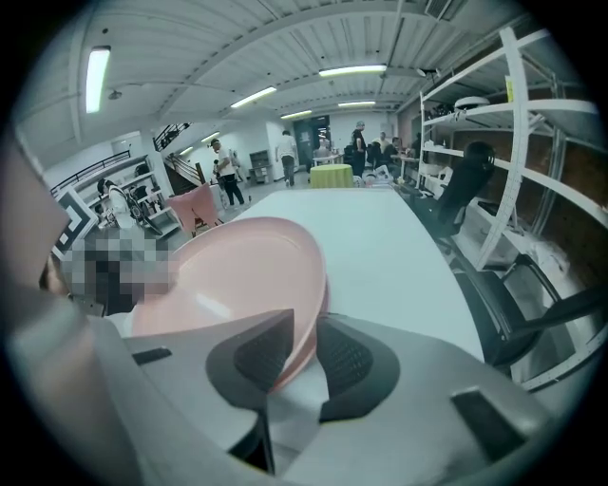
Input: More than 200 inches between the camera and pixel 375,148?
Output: no
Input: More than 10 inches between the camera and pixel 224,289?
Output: no
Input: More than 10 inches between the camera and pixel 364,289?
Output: no
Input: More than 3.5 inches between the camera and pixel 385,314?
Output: yes
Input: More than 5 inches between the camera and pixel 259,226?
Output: yes
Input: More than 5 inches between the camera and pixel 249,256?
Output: yes
